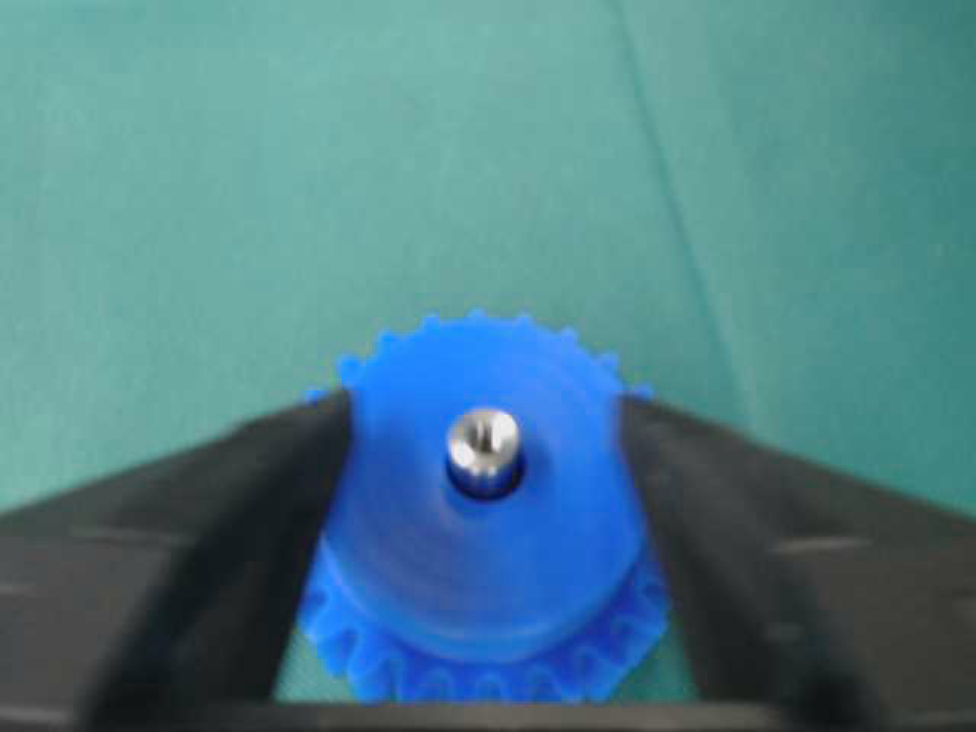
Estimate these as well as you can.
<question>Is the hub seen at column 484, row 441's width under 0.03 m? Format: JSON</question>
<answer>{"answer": true}</answer>
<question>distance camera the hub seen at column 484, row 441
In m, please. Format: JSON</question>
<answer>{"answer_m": 0.168}</answer>
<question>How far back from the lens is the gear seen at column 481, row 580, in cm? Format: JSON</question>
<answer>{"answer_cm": 16.2}</answer>
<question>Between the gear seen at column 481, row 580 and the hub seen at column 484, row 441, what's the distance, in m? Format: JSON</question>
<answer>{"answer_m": 0.023}</answer>
